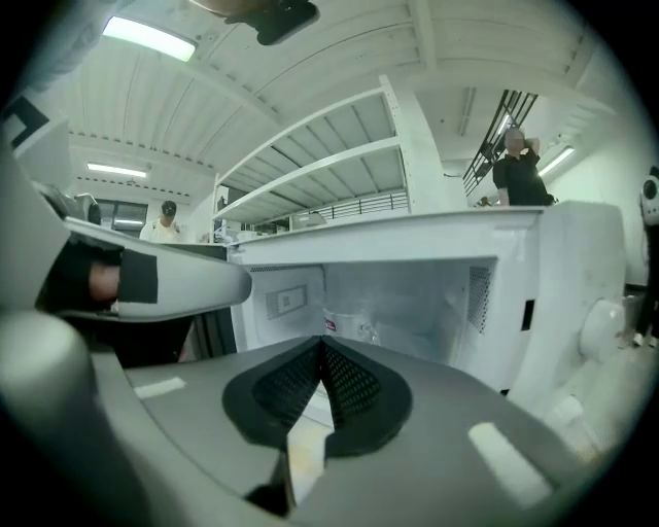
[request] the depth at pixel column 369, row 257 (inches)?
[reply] 4.7 inches
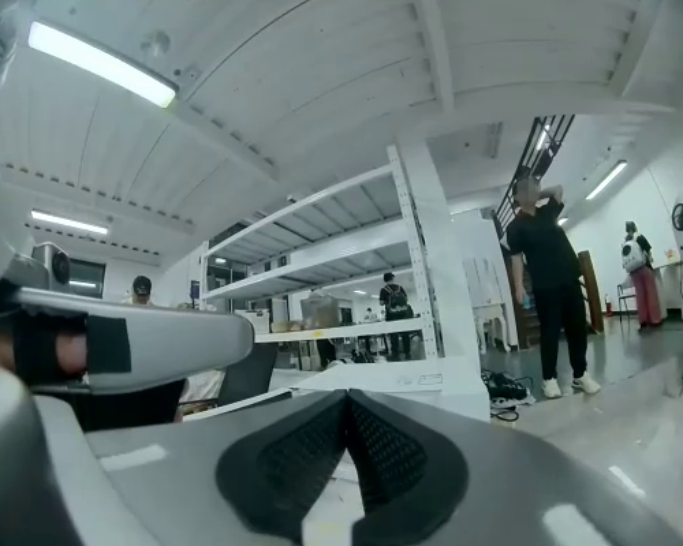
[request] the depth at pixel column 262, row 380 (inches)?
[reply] 36.1 inches
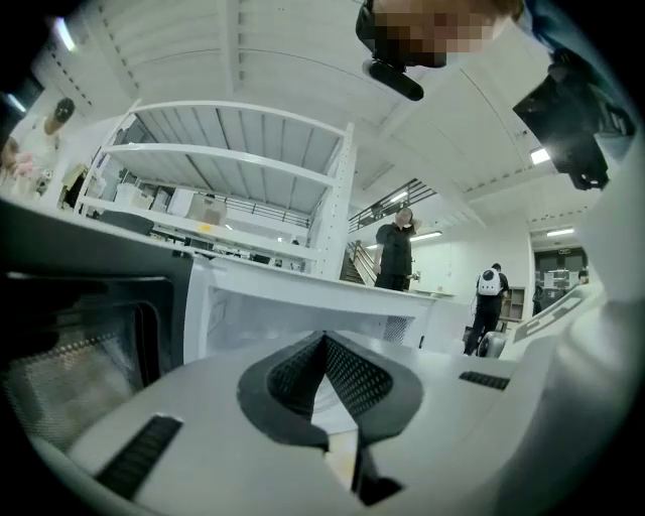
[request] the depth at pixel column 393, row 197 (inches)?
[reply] 161.7 inches
